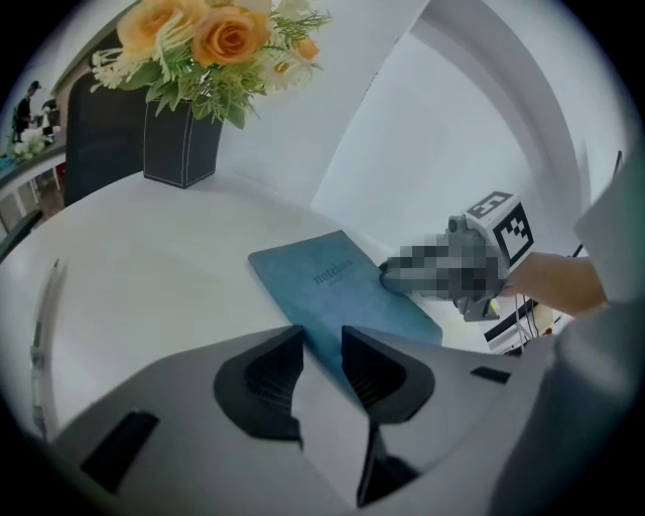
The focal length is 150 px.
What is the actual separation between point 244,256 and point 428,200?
40.7 centimetres

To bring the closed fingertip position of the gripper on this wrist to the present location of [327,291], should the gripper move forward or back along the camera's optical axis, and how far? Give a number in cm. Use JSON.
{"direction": "forward", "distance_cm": 3.8}

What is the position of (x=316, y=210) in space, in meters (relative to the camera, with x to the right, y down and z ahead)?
(-0.011, -0.094, 0.307)

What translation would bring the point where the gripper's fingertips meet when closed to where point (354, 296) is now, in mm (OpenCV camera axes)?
(27, -9, 48)

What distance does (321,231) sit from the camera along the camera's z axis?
0.820ft

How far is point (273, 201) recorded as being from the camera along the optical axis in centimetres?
25.4

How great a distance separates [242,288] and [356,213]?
26.9 cm

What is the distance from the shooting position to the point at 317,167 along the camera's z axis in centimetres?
26.1

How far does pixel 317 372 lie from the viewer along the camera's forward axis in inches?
3.82

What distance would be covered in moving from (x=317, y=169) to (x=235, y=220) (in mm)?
178

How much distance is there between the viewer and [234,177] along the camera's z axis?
0.839 ft

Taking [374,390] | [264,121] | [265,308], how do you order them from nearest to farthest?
[374,390]
[265,308]
[264,121]

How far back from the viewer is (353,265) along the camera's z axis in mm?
192

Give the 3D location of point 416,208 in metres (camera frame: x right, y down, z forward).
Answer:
(0.235, -0.118, 0.333)

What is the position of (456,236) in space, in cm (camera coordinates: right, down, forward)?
(16.9, -2.4, 15.4)

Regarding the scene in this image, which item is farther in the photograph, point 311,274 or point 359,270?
point 359,270

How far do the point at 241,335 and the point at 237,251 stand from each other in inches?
3.34

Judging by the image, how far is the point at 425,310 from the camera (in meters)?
0.214

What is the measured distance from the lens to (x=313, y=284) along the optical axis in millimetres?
147

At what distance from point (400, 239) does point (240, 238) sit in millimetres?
381

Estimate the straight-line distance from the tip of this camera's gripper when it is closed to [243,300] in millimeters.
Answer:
74

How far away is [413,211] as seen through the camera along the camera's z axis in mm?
338

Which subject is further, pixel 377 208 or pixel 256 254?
pixel 377 208

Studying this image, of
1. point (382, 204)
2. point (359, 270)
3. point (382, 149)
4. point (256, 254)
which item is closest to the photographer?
point (256, 254)

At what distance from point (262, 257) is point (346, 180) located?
0.220m

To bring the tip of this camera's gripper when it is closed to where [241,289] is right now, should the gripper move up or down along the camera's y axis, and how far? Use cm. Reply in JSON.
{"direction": "up", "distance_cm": 2.4}

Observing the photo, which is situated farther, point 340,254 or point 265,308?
point 340,254
